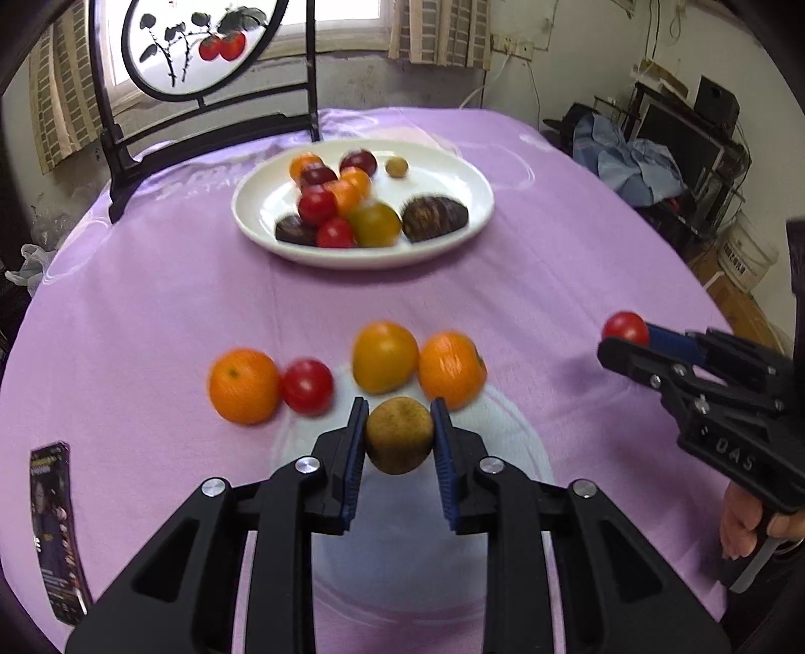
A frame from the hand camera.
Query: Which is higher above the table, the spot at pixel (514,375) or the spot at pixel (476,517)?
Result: spot at pixel (476,517)
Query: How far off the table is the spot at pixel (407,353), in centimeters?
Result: 2.8
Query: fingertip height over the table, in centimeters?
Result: 4.1
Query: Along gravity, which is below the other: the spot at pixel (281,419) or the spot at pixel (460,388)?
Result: spot at pixel (281,419)
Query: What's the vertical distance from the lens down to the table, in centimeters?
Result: 16.8
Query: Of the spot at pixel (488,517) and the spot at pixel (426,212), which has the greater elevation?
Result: spot at pixel (488,517)
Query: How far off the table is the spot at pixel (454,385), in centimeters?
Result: 2.8
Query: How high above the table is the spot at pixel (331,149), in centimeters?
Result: 2.0
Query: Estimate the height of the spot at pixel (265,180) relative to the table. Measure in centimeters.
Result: 1.9
